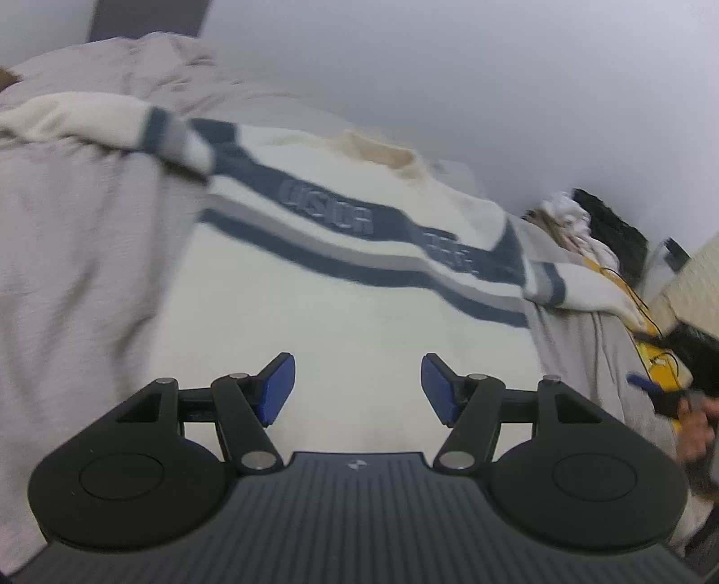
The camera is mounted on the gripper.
From this vantage point, how far off is the white wall @ (449, 67)? Answer in inches. Digits only.
39.1
does the camera sit more than 30 in from pixel (349, 113)
True or false?
True
Give me the depth of pixel (375, 116). Answer in inches. Digits only.
47.0
How much depth separates the grey bedsheet @ (76, 269) from pixel (240, 223)? Answer in inches. Digits only.
4.6
Which is the more faraway one, pixel (464, 341) or pixel (304, 44)?
pixel (304, 44)
